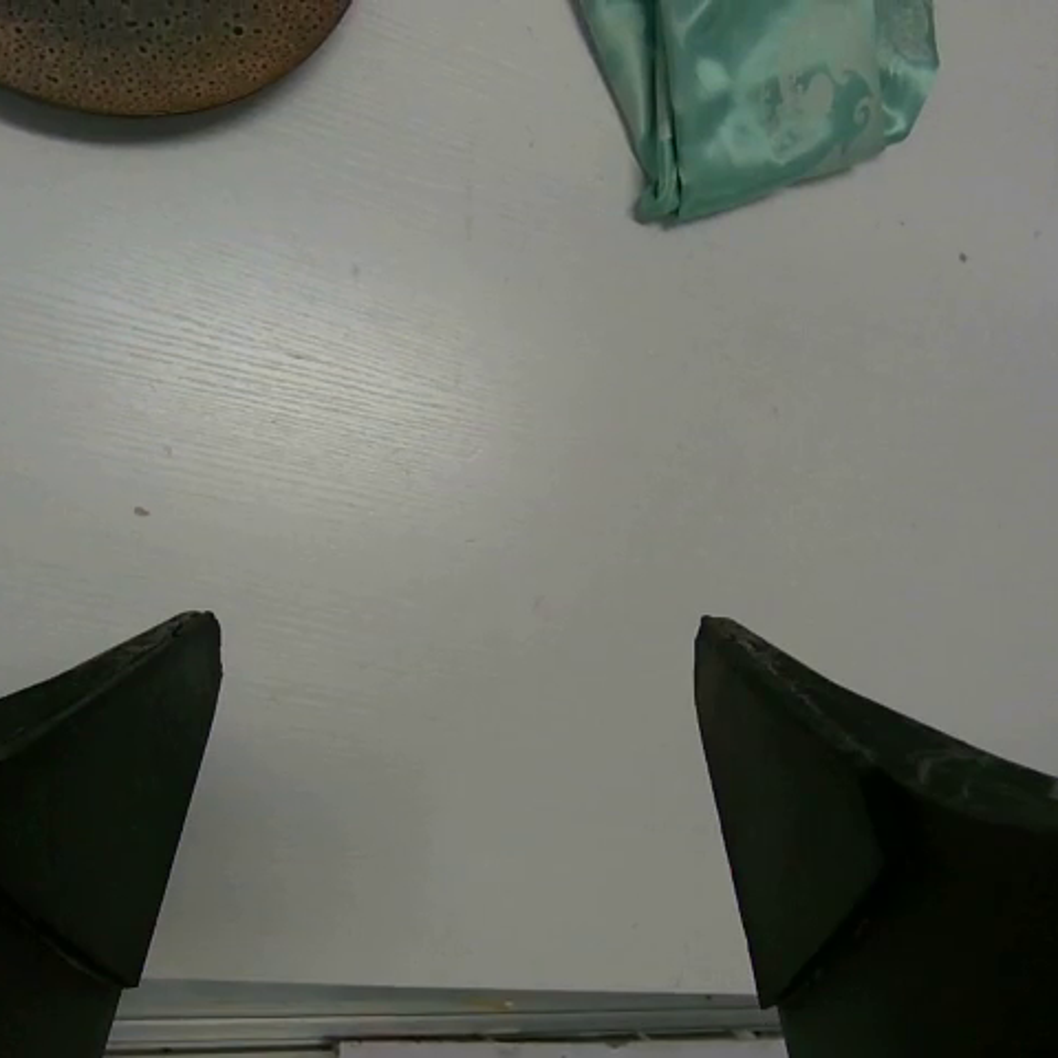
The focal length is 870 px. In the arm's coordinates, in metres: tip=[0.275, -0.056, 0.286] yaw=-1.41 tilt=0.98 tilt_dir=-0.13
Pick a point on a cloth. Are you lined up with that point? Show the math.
Cloth: at (748, 98)
Going straight down, the gripper lands at: (243, 593)
Error right in the image ≈ 0.251 m
Error up in the image ≈ 0.263 m
Image right, in the arm's axes = (cos(yaw), sin(yaw)) = (cos(-1.41), sin(-1.41)) = (0.160, -0.987)
Image up, in the arm's axes = (-sin(yaw), cos(yaw)) = (0.987, 0.160)
Move = error right × image right + error up × image up = 0.251 × (0.160, -0.987) + 0.263 × (0.987, 0.160) = (0.300, -0.206) m
Target = tip + move = (0.275, -0.056) + (0.300, -0.206) = (0.575, -0.262) m
Length of the move = √(0.300² + (-0.206)²) = 0.364 m
Lined up (within 0.02 m)? 0.364 ≥ 0.02, so no
